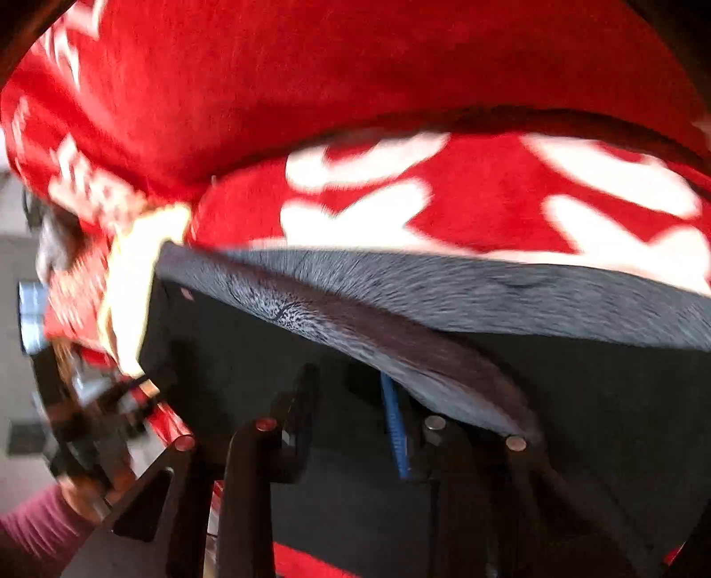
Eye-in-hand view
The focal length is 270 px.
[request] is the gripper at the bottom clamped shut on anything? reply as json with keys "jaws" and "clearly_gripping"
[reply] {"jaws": "open", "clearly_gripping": null}
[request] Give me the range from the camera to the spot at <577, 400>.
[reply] About 9.9 cm.
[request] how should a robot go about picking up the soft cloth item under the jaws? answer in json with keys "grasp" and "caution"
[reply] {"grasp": "pinch a raised fold or loose edge and lift slowly", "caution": "avoid catching the cloth layer underneath along with it"}
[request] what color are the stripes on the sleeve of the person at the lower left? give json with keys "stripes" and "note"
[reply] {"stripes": null, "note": "no stripes can be seen on that sleeve, it looks like a plain pinkish-purple"}
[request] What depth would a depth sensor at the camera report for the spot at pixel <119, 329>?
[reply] It's 50.9 cm away.
